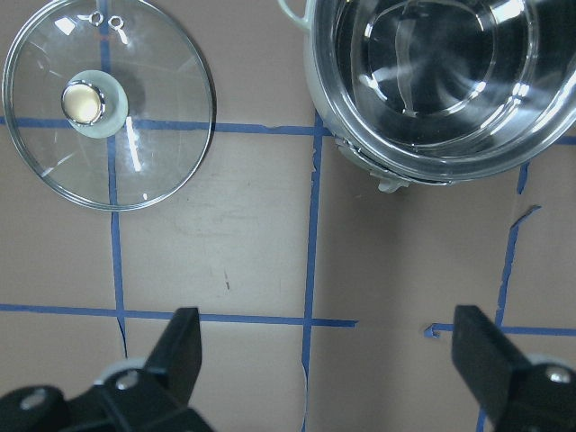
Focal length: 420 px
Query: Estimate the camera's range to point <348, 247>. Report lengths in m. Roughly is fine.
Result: 0.51
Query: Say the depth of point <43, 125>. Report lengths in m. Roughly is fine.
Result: 0.48
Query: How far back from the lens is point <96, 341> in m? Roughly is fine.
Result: 0.54
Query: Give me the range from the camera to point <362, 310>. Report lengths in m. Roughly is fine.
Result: 0.52
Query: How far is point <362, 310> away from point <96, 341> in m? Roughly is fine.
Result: 0.34
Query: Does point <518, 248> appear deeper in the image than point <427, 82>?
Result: yes
